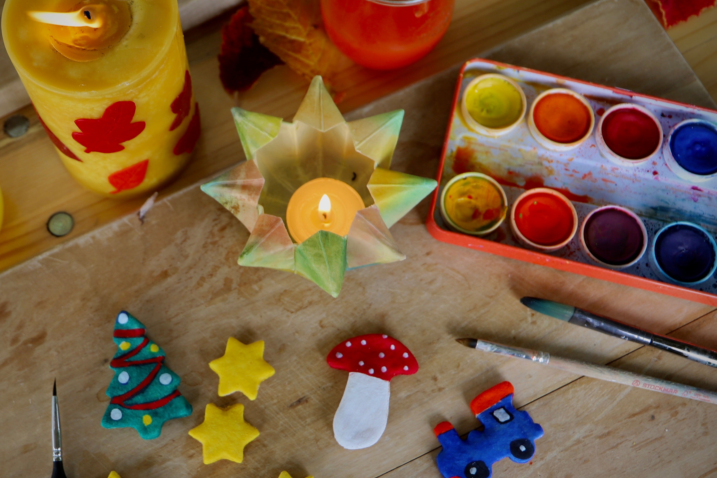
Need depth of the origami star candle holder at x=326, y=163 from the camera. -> Approx. 18.4 inches.
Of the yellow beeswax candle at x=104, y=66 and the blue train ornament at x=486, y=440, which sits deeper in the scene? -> The blue train ornament.
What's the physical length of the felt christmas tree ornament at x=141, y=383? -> Approx. 2.5 inches.
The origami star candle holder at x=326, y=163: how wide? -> Approx. 4.0 inches.
